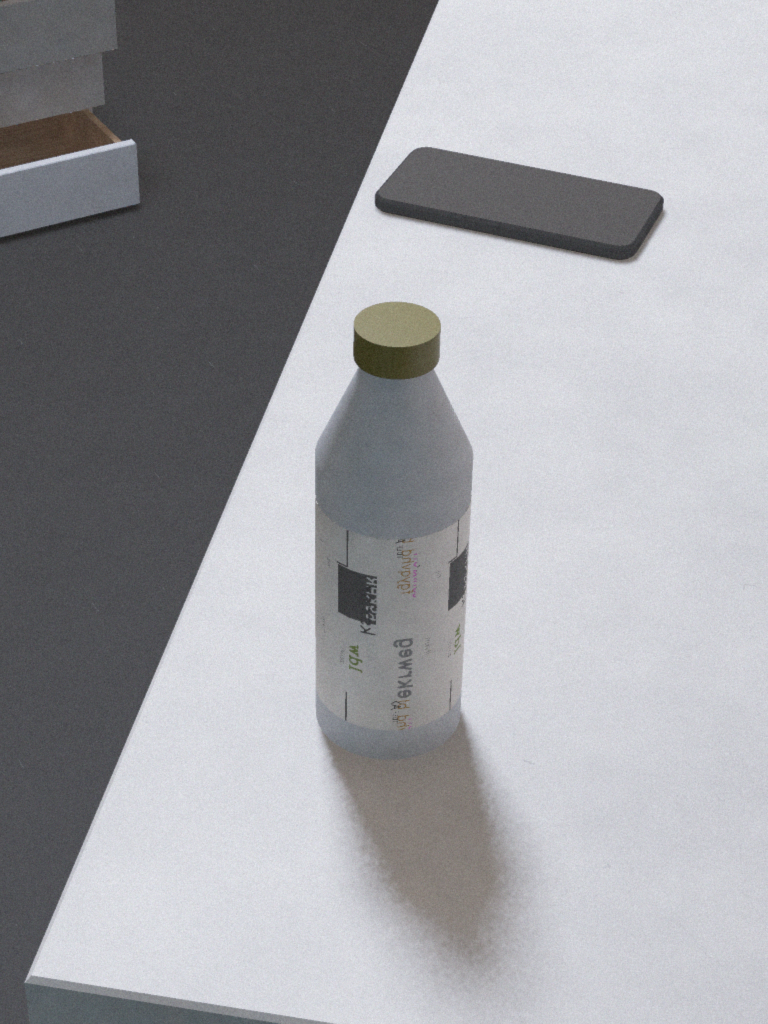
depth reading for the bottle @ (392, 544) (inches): 29.5
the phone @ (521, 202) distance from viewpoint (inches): 45.5
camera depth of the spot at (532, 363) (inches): 40.9
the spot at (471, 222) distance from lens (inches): 44.9
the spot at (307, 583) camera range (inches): 35.3
